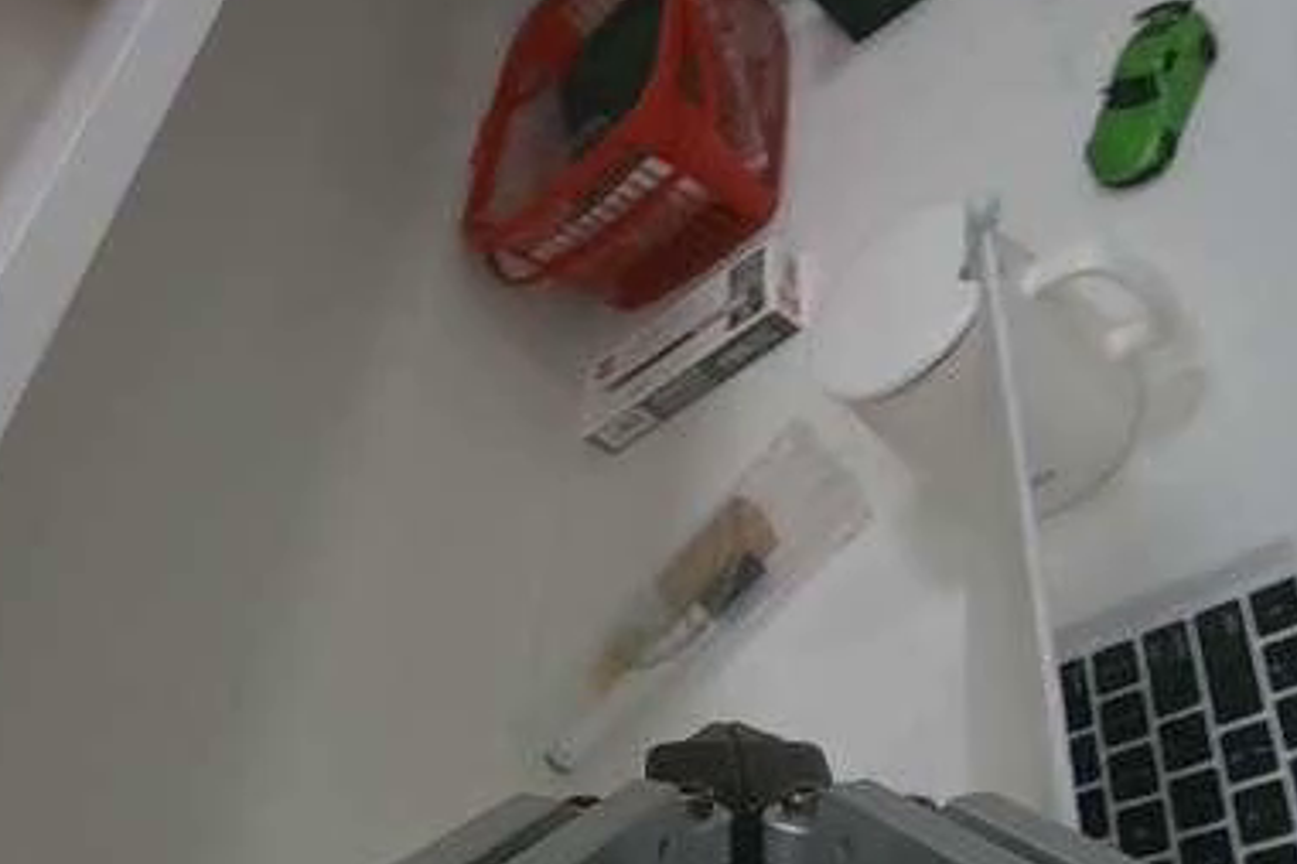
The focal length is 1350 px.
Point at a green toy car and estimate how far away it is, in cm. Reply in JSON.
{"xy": [1172, 52], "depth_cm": 55.7}
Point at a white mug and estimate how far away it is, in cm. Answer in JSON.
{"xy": [899, 336], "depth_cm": 47.3}
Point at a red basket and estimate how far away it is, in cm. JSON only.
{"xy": [626, 213], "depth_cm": 75.1}
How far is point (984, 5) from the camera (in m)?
0.72
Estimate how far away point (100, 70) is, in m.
0.40
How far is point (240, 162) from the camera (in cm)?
71.5
